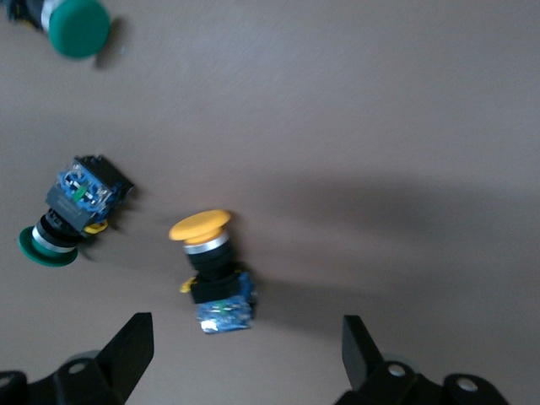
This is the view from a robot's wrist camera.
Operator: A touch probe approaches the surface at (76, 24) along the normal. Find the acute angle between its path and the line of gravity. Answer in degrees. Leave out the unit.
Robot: 82
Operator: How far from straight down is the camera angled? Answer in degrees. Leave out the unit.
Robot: 16
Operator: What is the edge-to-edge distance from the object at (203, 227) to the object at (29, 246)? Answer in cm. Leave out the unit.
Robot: 8.7
